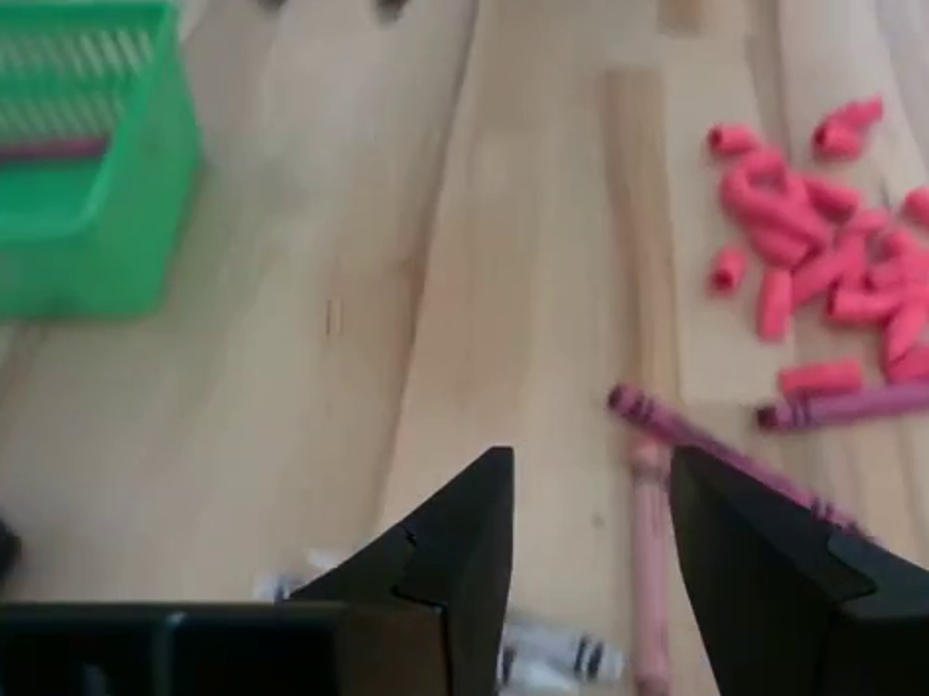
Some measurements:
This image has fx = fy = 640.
Input: If you scanned the image starting at its left edge, which would you reach last, the silvery grey crayon at (571, 649) or the dark red crayon at (807, 413)?
Output: the dark red crayon
Input: Project the centers of the silvery grey crayon at (571, 649) and the dark red crayon at (807, 413) onto the image's horizontal axis. Which end of the resulting interval, left or right, comes from the silvery grey crayon at (571, 649)?
Output: left
